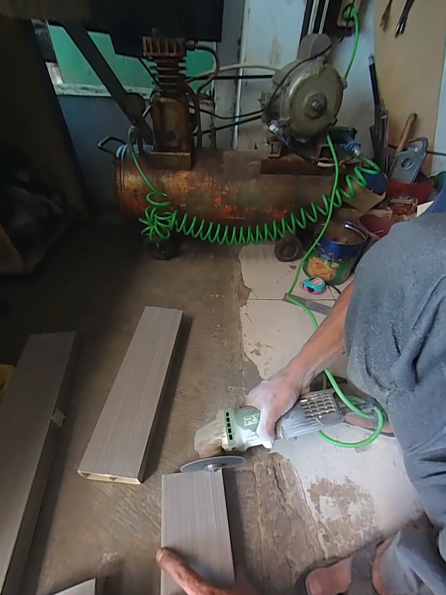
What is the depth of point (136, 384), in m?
0.554
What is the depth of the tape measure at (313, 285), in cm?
83.1
